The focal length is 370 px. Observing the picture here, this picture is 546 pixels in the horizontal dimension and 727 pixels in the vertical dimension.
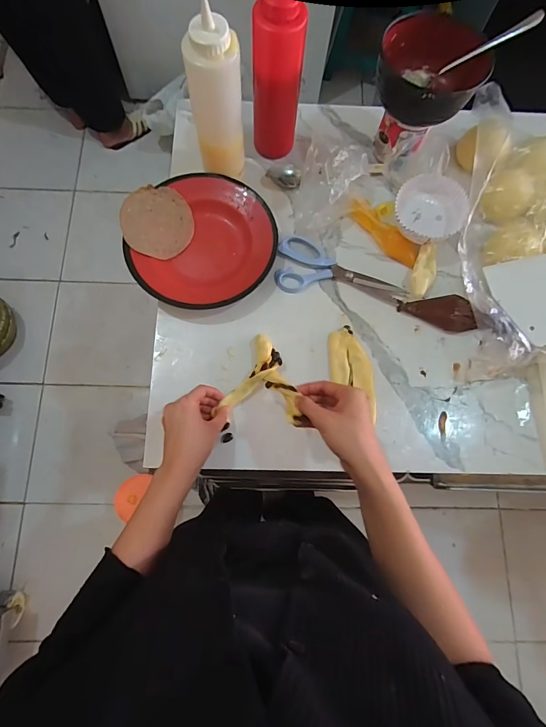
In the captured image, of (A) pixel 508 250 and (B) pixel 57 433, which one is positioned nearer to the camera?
(A) pixel 508 250

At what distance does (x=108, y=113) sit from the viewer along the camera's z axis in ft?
4.860

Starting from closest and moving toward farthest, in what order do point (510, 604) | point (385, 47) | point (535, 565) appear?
point (385, 47) < point (510, 604) < point (535, 565)

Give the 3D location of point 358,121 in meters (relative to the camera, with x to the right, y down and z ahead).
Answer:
(0.144, -0.408, 0.640)

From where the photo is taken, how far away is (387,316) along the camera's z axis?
0.542 meters

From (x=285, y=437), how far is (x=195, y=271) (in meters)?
0.272

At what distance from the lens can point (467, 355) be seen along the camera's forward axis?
530mm

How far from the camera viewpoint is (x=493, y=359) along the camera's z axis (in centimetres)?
48.2

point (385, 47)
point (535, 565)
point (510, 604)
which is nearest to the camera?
point (385, 47)

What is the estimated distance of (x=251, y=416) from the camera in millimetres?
502

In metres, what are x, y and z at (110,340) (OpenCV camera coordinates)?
(-0.601, -0.084, 1.364)

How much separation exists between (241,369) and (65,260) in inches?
51.13

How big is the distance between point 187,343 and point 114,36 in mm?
1631

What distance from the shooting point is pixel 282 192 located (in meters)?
0.593

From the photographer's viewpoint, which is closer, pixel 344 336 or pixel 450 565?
pixel 344 336

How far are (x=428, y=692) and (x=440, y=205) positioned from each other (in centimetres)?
56.9

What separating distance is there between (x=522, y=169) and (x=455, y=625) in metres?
0.598

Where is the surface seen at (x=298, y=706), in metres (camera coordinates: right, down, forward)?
(0.012, 0.165, 0.173)

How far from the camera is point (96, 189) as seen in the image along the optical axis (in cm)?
159.4

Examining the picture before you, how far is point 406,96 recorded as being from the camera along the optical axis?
19.70 inches

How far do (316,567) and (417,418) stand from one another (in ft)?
0.898

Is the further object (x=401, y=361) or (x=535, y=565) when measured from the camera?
(x=535, y=565)

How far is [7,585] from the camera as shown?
116.0cm
